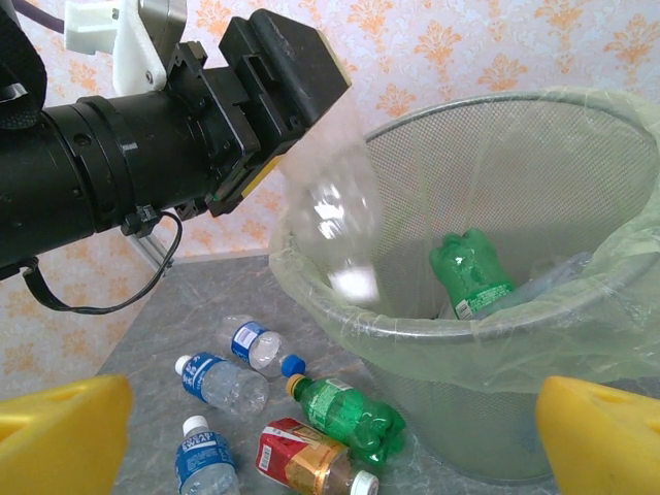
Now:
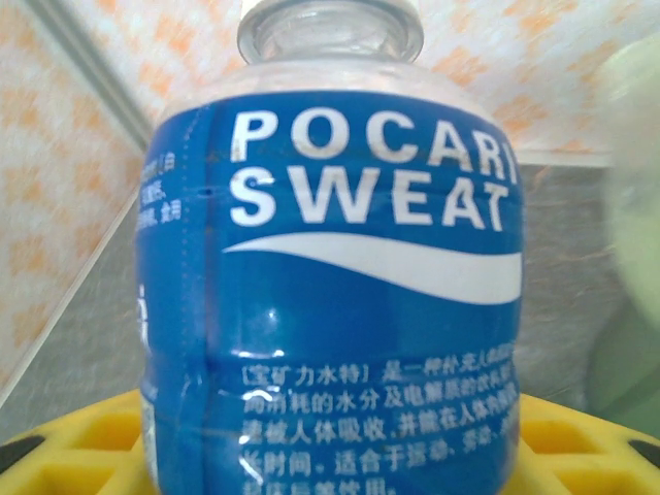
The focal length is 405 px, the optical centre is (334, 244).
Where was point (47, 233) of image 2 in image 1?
[88, 327]
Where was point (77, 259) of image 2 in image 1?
[108, 346]
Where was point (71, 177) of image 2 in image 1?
[106, 289]
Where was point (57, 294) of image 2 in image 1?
[92, 372]
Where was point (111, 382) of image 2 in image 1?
hidden
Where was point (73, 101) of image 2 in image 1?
[110, 239]
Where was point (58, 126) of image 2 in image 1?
[99, 256]
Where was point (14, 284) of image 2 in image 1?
[64, 362]
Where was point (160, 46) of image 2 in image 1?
hidden
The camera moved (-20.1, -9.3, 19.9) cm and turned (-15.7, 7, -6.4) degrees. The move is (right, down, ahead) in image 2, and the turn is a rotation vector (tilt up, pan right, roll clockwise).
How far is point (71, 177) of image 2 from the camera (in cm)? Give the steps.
In image 1: (106, 289)
Lens distortion: small
Without the rotation = (106, 289) rotated by (15.7, -7, 6.4) degrees = (33, 145)
Disparity in x = 33 - 71 = -38 px
Pixels from centre = 33 - 334 = -301 px
Depth = (focal length * move right - pixels from centre * move ahead) / disparity = (405 * (-20.1) - (-301) * 19.9) / (-38) = (-8140.5 - (-5989.9)) / (-38) = -2150.6 / (-38) = 56.6 cm
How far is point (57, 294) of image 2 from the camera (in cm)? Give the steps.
In image 1: (92, 372)
Lens distortion: small
Without the rotation = (92, 372) rotated by (15.7, -7, 6.4) degrees = (23, 232)
Disparity in y = 232 - 294 = -62 px
Pixels from centre = 232 - 244 = -12 px
Depth = (focal length * move down - pixels from centre * move ahead) / disparity = (405 * (-9.3) - (-12) * 19.9) / (-62) = (-3766.5 - (-238.8)) / (-62) = -3527.7 / (-62) = 56.9 cm
